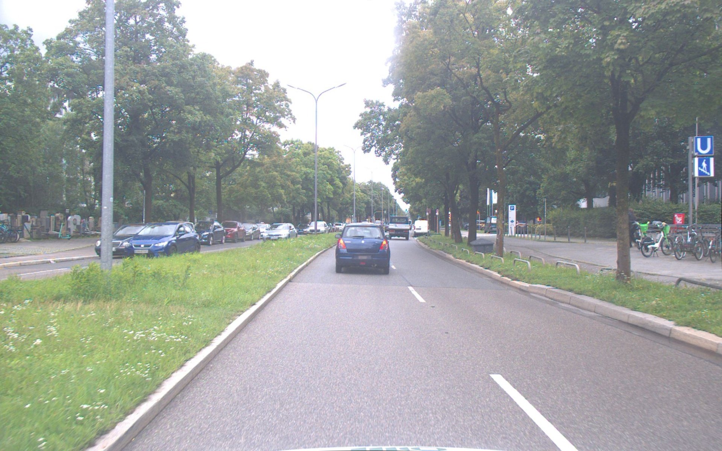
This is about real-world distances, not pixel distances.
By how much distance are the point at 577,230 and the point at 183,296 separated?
46.6 meters

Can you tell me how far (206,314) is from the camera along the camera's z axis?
350 inches

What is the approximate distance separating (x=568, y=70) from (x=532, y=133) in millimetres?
16459

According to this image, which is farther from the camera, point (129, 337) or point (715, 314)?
point (715, 314)

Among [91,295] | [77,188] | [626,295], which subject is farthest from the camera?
[77,188]

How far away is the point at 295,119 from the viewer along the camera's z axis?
185 ft

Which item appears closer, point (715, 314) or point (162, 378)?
point (162, 378)

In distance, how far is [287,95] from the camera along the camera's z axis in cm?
5622

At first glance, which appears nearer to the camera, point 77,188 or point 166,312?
point 166,312

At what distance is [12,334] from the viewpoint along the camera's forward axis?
267 inches

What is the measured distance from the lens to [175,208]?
63.6m

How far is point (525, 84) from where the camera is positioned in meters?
12.0

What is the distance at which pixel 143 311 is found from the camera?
866 cm

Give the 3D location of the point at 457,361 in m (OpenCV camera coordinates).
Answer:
(1.04, 1.53, 6.98)

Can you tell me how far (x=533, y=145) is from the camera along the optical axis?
103 feet

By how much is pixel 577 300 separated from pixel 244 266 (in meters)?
9.18

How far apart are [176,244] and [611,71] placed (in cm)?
1655

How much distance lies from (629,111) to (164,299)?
430 inches

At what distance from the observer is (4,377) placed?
486 centimetres

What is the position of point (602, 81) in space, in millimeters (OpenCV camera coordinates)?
(5018, -2843, 12919)

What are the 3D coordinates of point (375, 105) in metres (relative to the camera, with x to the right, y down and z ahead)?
(0.57, -7.03, 38.61)

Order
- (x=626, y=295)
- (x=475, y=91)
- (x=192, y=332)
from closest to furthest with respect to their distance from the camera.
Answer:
(x=192, y=332) < (x=626, y=295) < (x=475, y=91)

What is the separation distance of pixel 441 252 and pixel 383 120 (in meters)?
10.9
